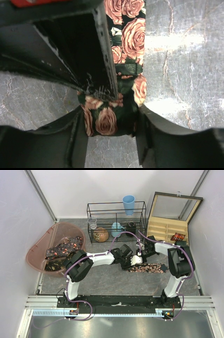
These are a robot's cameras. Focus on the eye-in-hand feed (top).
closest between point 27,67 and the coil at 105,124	Point 27,67.
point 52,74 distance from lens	8.3 centimeters.
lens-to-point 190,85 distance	15.0 centimeters.
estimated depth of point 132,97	11.3 centimeters.
